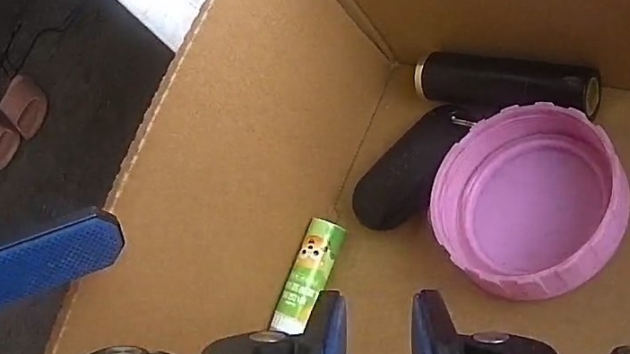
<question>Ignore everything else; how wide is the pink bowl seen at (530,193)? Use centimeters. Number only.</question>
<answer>7.2</answer>
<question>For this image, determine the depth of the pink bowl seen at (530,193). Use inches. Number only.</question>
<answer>9.9</answer>
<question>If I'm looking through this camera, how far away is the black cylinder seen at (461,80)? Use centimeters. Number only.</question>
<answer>27.9</answer>
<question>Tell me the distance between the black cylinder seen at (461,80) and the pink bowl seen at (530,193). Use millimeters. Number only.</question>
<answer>58</answer>
